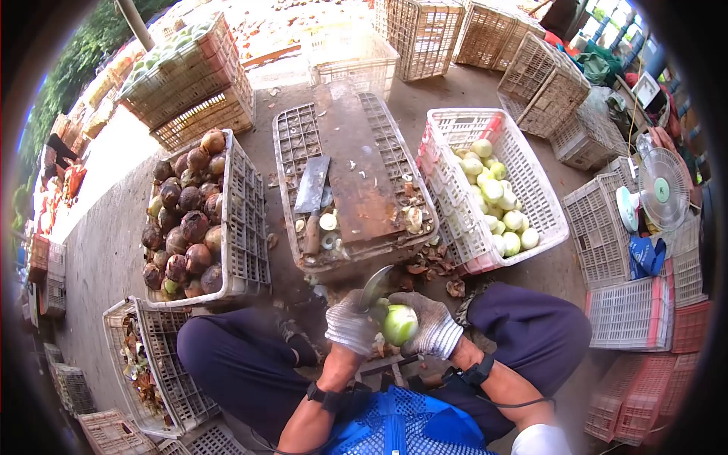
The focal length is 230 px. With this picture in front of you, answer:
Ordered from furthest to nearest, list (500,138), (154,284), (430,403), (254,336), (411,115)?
(411,115) → (500,138) → (154,284) → (254,336) → (430,403)

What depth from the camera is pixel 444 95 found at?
3.385ft

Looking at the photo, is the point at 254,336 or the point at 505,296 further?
the point at 505,296

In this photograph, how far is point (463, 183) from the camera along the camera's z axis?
567 mm

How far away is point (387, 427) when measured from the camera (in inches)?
9.13

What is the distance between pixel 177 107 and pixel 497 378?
4.365 ft

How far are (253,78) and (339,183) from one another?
1139mm

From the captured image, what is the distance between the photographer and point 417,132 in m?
0.926

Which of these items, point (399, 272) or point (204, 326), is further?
point (399, 272)

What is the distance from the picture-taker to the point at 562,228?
549 mm

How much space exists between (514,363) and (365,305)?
0.292 meters

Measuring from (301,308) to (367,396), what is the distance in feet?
1.536

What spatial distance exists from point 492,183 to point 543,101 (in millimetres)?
661

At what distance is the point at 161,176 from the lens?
543 mm

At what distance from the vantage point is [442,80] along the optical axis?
1.046 metres

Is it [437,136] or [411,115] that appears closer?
[437,136]

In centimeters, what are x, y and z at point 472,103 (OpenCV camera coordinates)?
(59.8, -74.0, 100.8)

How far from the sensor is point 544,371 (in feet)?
0.843

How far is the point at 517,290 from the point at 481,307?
12.7 cm

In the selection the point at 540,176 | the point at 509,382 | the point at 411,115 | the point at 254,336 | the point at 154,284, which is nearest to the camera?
the point at 509,382

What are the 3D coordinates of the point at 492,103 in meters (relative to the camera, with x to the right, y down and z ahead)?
(0.733, -0.768, 1.004)

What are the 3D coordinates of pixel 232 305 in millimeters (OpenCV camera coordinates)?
(-405, 205, 630)

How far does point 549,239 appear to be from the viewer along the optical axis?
0.641 meters
